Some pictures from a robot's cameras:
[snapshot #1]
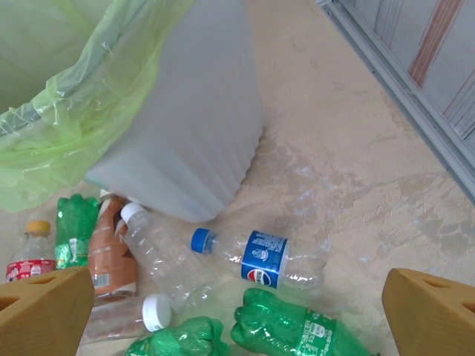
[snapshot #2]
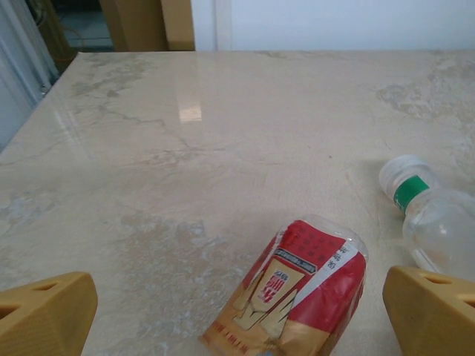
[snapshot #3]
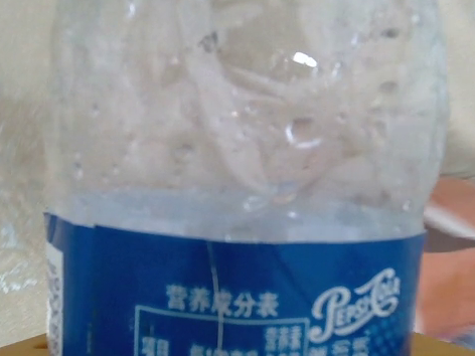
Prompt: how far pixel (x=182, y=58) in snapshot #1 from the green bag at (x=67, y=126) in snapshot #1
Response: 8.4 centimetres

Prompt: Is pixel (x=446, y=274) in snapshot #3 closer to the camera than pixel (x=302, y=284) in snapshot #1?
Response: Yes

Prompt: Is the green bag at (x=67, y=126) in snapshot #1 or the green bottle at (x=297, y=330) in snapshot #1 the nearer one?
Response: The green bag

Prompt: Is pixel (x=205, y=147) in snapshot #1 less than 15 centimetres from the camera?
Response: No

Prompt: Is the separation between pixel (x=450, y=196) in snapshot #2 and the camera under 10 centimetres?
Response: No

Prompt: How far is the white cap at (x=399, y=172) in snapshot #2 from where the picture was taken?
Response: 24.0 centimetres

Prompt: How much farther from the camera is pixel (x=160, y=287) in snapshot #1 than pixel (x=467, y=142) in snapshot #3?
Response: 14.1 centimetres

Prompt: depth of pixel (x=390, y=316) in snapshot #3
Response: 5.4 centimetres

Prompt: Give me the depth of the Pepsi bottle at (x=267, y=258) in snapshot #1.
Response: 31.5 centimetres

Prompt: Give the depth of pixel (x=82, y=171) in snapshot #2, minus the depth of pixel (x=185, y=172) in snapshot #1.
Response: 4.4 centimetres

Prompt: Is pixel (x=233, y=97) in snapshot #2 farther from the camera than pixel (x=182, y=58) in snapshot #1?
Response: Yes

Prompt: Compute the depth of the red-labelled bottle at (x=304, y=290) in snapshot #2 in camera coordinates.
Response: 14.4 centimetres

